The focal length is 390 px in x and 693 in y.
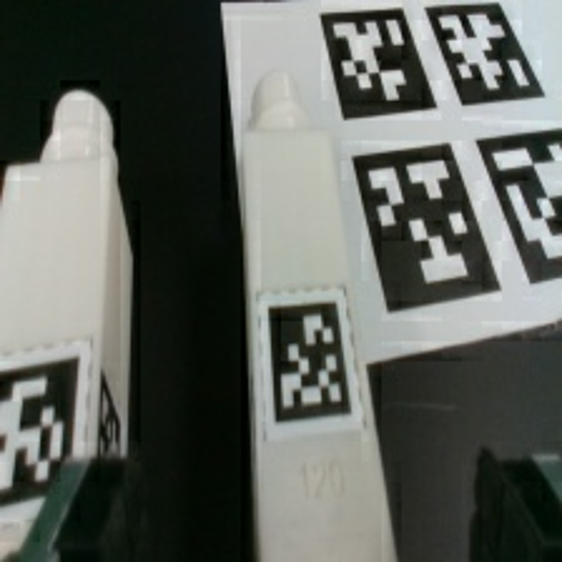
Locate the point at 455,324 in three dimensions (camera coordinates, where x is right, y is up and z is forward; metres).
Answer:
(0.065, -0.010, 0.152)

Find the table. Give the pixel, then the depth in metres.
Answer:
[176, 151], 0.175 metres

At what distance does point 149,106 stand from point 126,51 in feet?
0.089

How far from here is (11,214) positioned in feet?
0.389

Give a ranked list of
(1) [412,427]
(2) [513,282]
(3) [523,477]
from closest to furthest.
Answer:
(3) [523,477] → (1) [412,427] → (2) [513,282]

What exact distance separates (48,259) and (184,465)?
52 mm

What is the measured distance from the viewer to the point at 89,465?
74 mm

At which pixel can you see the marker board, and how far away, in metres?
(452,151), 0.187 metres

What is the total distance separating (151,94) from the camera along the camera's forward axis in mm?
187

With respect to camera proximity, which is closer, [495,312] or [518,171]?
[495,312]

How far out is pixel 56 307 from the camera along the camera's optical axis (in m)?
0.108

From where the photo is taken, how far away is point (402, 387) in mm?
141

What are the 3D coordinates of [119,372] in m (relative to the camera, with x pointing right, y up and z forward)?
(-0.051, -0.017, 0.122)

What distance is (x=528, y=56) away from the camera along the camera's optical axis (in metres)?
0.218

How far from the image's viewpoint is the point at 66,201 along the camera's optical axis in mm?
121

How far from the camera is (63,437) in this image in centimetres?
9.6

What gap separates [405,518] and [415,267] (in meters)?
0.059

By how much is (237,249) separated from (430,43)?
0.131m
